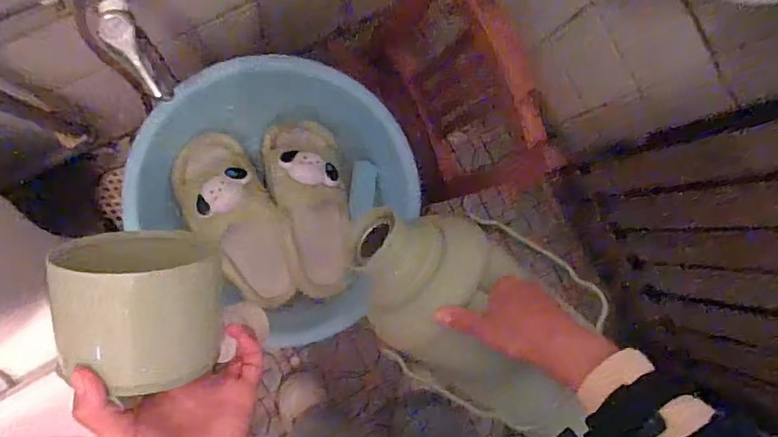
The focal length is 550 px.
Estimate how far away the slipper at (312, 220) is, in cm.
70.7
